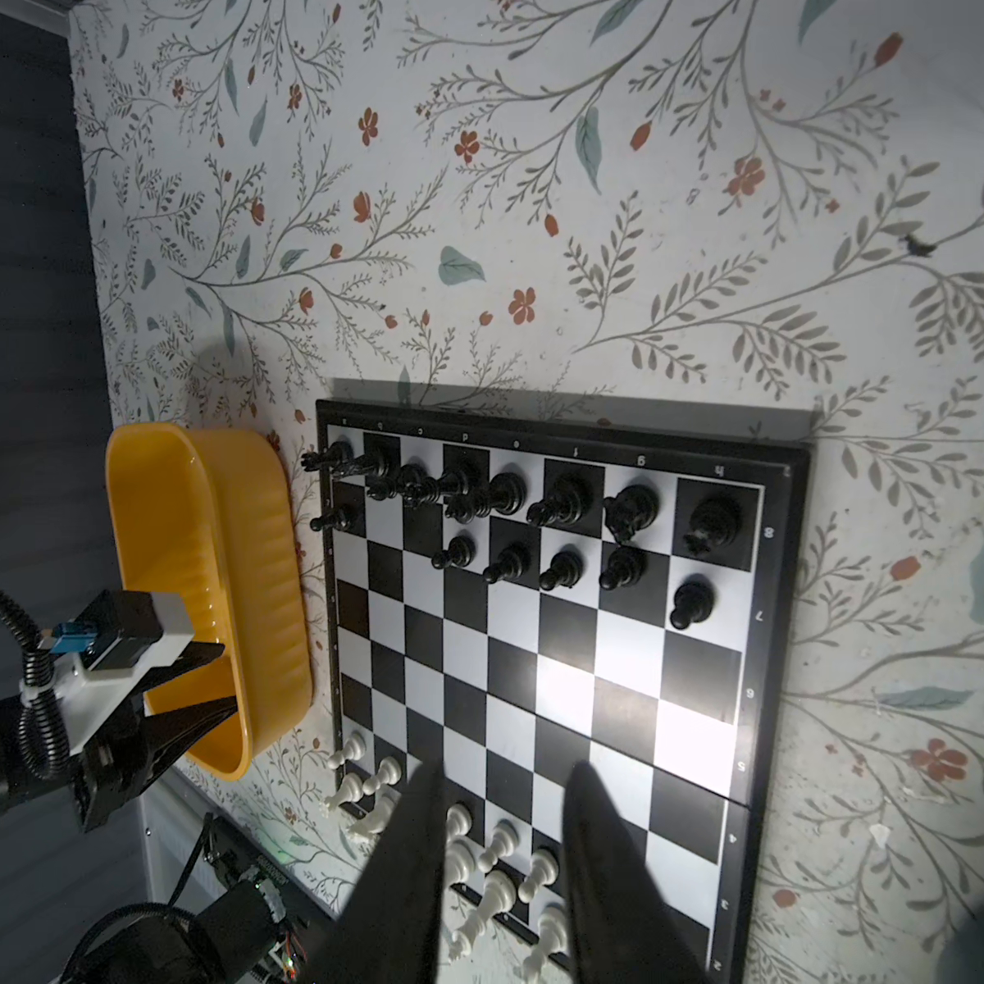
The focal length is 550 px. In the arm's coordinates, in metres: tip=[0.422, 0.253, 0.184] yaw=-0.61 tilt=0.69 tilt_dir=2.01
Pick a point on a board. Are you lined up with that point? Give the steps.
Board: pixel (503, 678)
Spot straight below the gripper: (726, 565)
Offset right in the picture ≈ -0.112 m
Offset up in the picture ≈ -0.079 m
Picture right, in the arm's axes = (cos(yaw), sin(yaw)) = (cos(-0.61), sin(-0.61)) = (0.820, -0.573)
Picture up, in the arm's axes = (-sin(yaw), cos(yaw)) = (0.573, 0.820)
Move = offset right × picture right + offset up × picture up = -0.112 × (0.820, -0.573) + (-0.079) × (0.573, 0.820) = (-0.137, -0.001) m
New position = tip + move = (0.422, 0.253) + (-0.137, -0.001) = (0.285, 0.252) m
Length of the move = √((-0.137)² + (-0.001)²) = 0.137 m
Lined up (within 0.02 m)? 0.137 ≥ 0.02, so no
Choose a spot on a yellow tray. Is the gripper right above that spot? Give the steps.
Yellow tray: pixel (241, 599)
Spot straight below the gripper: (726, 565)
Offset right in the picture ≈ -0.297 m
Offset up in the picture ≈ -0.065 m
Picture right, in the arm's axes = (cos(yaw), sin(yaw)) = (cos(-0.61), sin(-0.61)) = (0.820, -0.573)
Picture up, in the arm's axes = (-sin(yaw), cos(yaw)) = (0.573, 0.820)
Move = offset right × picture right + offset up × picture up = -0.297 × (0.820, -0.573) + (-0.065) × (0.573, 0.820) = (-0.281, 0.117) m
New position = tip + move = (0.422, 0.253) + (-0.281, 0.117) = (0.141, 0.370) m
Length of the move = √((-0.281)² + 0.117²) = 0.304 m
Lined up (within 0.02 m)? 0.304 ≥ 0.02, so no
